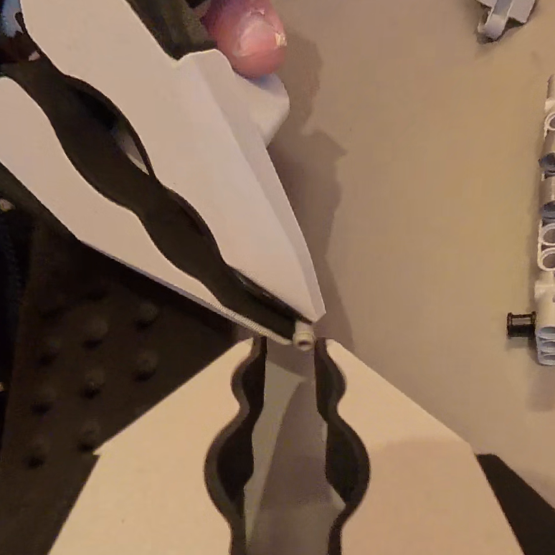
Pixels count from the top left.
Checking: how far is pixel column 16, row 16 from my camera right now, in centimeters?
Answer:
16.1 centimeters
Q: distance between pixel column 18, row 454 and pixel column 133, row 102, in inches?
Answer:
5.6 inches
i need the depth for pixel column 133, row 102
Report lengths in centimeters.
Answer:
13.7 centimeters
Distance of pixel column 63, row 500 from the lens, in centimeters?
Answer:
8.0 centimeters
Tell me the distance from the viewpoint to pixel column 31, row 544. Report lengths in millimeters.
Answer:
72 millimeters
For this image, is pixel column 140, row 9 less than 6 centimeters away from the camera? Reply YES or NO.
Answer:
NO
